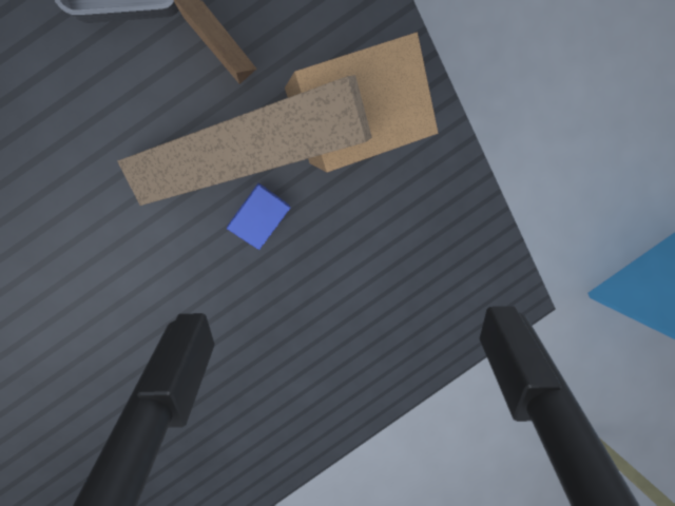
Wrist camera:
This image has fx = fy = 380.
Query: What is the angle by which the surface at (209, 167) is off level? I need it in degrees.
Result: 32
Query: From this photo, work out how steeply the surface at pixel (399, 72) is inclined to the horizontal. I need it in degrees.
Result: 0
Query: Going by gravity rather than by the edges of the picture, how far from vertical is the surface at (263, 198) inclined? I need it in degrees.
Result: 89
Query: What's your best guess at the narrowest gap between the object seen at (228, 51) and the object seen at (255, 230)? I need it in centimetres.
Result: 9
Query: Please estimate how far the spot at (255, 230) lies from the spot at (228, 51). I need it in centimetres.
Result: 15
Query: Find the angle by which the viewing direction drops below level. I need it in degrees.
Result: 69
